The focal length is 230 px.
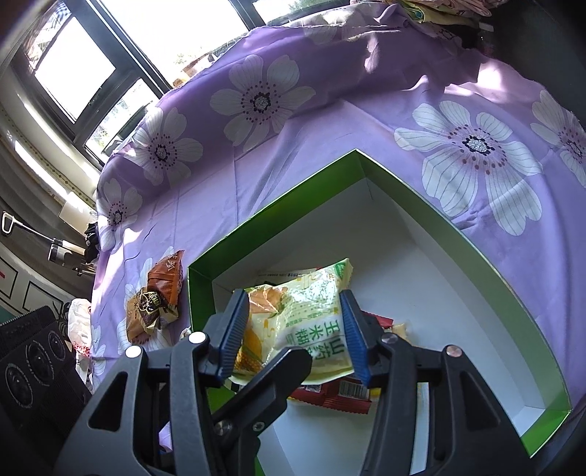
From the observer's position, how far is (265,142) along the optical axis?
408mm

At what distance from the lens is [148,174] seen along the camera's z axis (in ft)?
1.677

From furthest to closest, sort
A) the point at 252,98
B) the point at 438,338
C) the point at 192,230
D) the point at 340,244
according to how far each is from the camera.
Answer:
the point at 252,98 > the point at 192,230 > the point at 340,244 > the point at 438,338

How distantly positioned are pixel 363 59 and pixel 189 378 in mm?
514

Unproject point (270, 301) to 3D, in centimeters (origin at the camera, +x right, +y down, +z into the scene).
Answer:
(-1.3, 3.5, 12.2)

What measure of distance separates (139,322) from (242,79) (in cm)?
53.4

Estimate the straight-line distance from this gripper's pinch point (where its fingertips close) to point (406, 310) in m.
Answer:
0.097

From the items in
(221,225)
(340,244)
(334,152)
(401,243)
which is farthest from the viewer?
(221,225)

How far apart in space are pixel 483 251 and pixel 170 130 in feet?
2.136

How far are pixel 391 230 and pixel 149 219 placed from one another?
1.785 ft

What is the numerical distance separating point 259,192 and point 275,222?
134mm

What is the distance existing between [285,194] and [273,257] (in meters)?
0.073

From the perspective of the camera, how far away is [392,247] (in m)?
0.192

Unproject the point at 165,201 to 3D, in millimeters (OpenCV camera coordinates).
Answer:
(-325, -93, 495)

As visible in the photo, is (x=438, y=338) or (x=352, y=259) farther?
(x=352, y=259)

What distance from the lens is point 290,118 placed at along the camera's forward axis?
38.8 centimetres

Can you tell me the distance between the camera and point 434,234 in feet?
0.450

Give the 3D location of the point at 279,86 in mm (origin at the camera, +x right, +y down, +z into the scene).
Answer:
(-33, -340, 418)

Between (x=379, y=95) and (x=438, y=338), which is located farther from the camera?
(x=379, y=95)

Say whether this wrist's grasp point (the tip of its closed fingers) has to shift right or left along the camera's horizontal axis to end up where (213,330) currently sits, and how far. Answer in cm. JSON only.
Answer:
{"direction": "left", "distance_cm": 3.3}

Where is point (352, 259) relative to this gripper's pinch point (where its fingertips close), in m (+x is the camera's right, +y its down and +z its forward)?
(0.053, -0.017, 0.076)

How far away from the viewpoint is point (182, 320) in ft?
0.878

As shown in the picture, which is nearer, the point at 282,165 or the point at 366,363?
the point at 366,363

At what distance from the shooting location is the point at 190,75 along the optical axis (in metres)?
0.887

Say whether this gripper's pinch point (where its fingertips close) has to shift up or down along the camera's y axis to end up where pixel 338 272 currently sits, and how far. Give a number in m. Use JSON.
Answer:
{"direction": "up", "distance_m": 0.018}

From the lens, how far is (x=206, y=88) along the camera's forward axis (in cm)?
41.6

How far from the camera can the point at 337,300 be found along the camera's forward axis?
0.106m
